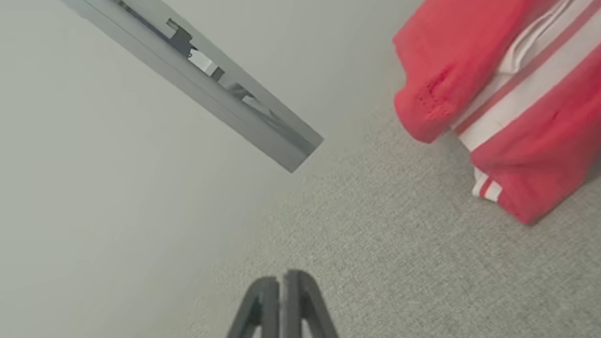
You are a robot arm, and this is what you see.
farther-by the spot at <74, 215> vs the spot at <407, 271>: 513 millimeters
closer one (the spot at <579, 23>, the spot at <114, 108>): the spot at <579, 23>
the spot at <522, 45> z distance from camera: 207 millimeters
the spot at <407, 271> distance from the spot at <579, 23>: 123 millimeters
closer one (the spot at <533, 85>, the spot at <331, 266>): the spot at <533, 85>
